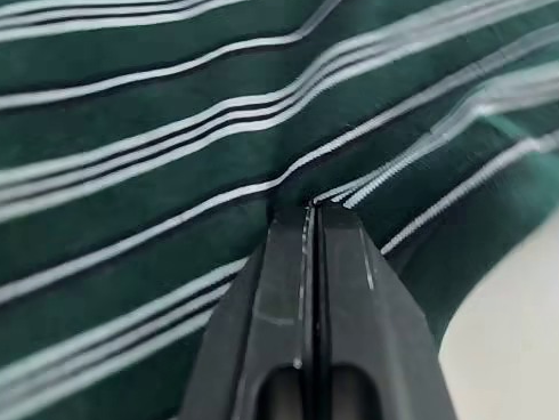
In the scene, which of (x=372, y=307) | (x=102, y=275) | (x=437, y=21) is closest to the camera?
(x=372, y=307)

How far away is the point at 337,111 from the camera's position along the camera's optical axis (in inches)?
3.83

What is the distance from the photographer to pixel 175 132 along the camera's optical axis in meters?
0.095

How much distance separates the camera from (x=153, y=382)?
0.250 ft

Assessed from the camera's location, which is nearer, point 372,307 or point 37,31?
point 372,307

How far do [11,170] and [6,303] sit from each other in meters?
0.030

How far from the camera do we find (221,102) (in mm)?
99

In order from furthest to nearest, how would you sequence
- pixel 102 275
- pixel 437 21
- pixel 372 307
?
pixel 437 21 > pixel 102 275 > pixel 372 307

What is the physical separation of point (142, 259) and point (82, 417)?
0.033 metres

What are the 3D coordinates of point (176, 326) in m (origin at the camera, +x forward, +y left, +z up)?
(0.080, 0.023, -0.026)

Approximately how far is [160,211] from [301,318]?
1.96 inches

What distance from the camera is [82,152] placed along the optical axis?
0.091 m

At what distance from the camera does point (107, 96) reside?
95mm

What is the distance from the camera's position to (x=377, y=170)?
0.093 metres

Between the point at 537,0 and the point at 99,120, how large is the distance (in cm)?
14.6

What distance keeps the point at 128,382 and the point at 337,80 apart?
9.2cm

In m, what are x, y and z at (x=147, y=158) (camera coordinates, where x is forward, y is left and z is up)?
(0.092, 0.034, 0.013)

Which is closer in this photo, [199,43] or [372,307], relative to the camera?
[372,307]

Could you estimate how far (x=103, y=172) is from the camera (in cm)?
9.0

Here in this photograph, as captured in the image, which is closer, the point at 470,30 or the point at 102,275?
the point at 102,275

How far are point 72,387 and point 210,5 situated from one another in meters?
0.106

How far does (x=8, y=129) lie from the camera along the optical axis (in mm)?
88

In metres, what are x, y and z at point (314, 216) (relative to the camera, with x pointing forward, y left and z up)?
(0.078, -0.008, -0.001)
